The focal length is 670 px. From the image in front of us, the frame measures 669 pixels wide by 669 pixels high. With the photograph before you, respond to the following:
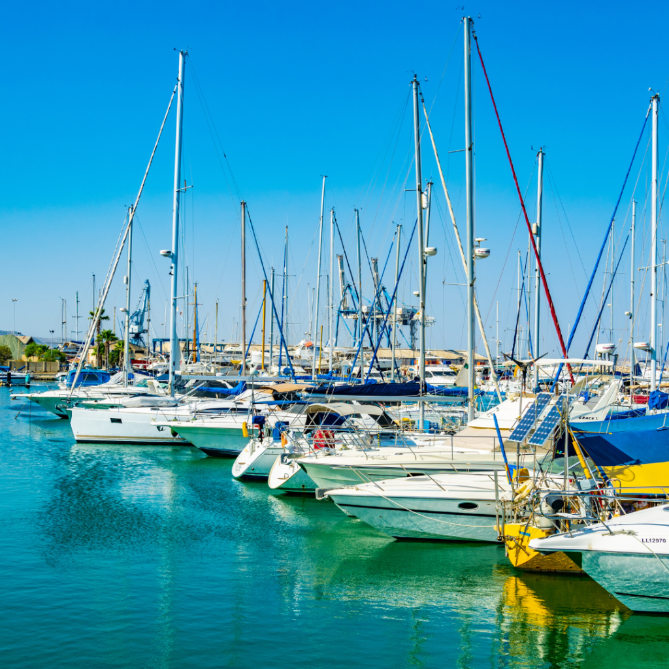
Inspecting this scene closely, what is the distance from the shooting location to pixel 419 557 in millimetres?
14914

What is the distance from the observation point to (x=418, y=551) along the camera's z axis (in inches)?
604

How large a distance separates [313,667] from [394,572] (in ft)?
15.1

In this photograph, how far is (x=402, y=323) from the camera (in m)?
65.6

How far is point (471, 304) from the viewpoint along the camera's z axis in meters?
22.5

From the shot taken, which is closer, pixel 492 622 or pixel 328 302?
pixel 492 622

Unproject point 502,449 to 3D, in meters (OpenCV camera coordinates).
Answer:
(3.35, 2.28, 13.37)

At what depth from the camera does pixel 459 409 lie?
29016mm

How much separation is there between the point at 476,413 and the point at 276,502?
8248 mm

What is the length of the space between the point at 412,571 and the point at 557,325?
1009 centimetres

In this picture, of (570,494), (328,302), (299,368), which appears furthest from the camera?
(299,368)

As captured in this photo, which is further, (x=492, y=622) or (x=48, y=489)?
(x=48, y=489)

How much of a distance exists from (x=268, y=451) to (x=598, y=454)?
12333 mm

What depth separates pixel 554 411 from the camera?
13562 millimetres

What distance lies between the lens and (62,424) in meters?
41.3

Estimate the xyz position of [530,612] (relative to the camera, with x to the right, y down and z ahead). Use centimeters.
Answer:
(344, 486, 1176)

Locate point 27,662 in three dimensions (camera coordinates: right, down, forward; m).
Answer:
(-4.42, 4.72, 9.67)

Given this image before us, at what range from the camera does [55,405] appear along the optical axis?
42969mm

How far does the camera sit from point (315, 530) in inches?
684

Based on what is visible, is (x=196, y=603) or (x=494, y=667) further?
(x=196, y=603)

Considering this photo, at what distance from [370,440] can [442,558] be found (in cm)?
755

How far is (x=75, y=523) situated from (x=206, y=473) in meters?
8.31

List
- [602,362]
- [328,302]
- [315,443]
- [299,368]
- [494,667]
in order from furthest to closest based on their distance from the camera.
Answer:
[299,368] → [328,302] → [315,443] → [602,362] → [494,667]
